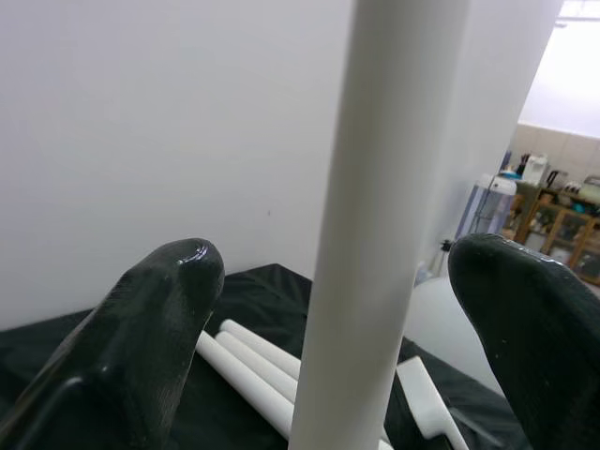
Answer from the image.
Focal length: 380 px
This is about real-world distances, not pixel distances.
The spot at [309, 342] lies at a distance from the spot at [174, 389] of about 39 mm.
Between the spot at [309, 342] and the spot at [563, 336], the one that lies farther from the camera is the spot at [309, 342].
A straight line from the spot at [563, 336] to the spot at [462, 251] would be 31 mm long.
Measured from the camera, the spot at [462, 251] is 90 mm away.
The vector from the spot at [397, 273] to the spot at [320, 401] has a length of 41 mm.
